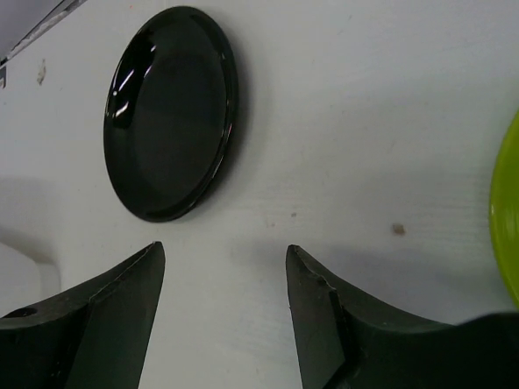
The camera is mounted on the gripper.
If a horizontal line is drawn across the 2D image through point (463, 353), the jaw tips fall above it.
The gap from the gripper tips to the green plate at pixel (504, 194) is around 0.105 metres.
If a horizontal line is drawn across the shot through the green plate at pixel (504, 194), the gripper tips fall below it.
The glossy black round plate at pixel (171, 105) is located 0.146 metres from the end effector's fingertips.
